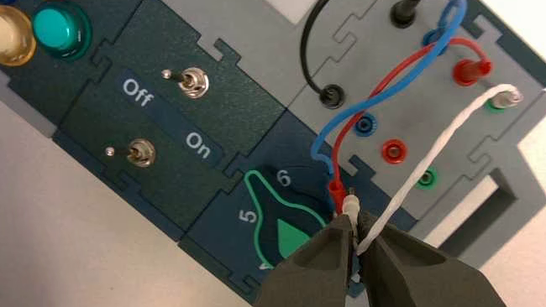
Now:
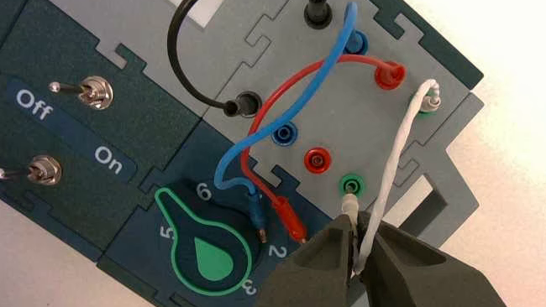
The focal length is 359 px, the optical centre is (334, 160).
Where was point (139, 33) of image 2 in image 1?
[236, 30]
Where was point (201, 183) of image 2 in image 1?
[281, 170]
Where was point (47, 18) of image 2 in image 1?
[157, 16]
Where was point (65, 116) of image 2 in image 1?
[164, 103]
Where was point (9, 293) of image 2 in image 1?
[79, 276]
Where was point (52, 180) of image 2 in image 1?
[147, 162]
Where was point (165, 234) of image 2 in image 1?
[244, 217]
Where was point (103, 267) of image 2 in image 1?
[184, 246]
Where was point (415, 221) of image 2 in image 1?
[483, 214]
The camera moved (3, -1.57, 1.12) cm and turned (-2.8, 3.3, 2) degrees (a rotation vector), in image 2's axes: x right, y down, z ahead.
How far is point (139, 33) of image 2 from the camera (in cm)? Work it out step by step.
Same point in image 1: (236, 30)
Lens distortion: small
Corrected for the turn = (236, 30) rotated by (2.8, -3.3, -2) degrees = (206, 11)
Shift in x = 206 - 139 = 67 px
Pixels from centre = 206 - 334 = -128 px
Depth = (focal length × move right - pixels from centre × move ahead) / shift = (359 × 3 - (-128) × 1.12) / 67 = (1077 - (-143.36)) / 67 = 1220.36 / 67 = 18.2 cm
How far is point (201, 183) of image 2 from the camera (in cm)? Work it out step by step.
Same point in image 1: (281, 170)
Lens distortion: small
Corrected for the turn = (281, 170) rotated by (2.8, -3.3, -2) degrees = (260, 155)
Shift in x = 260 - 201 = 59 px
Pixels from centre = 260 - 334 = -74 px
Depth = (focal length × move right - pixels from centre × move ahead) / shift = (359 × 3 - (-74) × 1.12) / 59 = (1077 - (-82.88)) / 59 = 1159.88 / 59 = 19.7 cm
